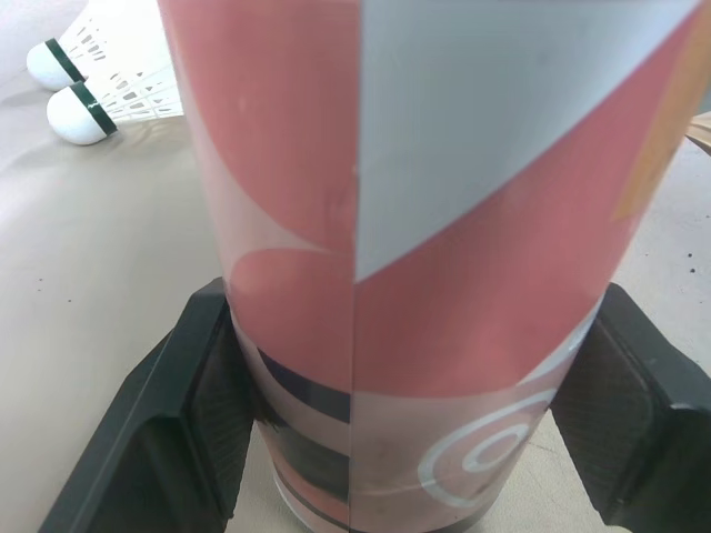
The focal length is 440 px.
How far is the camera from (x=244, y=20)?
43 mm

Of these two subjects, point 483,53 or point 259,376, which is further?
point 259,376

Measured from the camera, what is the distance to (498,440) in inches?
2.51

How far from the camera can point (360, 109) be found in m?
0.04

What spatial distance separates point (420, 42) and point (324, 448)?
0.05m

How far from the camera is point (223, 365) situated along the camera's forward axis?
6.6 centimetres

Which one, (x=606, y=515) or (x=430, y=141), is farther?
(x=606, y=515)

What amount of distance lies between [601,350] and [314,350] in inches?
1.68

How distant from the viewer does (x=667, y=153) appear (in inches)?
2.12

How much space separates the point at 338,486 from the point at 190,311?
0.04 m

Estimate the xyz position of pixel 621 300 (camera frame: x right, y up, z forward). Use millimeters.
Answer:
(41, -6, 68)

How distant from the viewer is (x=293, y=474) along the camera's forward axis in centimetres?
7.4

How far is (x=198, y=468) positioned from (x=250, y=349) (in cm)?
1.8

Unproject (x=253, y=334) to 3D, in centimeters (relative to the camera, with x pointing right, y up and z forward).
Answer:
(-1.4, -1.0, 6.1)

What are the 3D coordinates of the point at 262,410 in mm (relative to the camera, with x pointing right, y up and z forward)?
(-15, -24, 71)

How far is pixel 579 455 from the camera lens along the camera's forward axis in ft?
0.23

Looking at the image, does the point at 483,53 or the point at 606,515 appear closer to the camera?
the point at 483,53

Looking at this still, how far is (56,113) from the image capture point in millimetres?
211

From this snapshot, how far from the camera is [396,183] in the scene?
0.05 metres

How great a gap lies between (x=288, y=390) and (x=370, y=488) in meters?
0.02
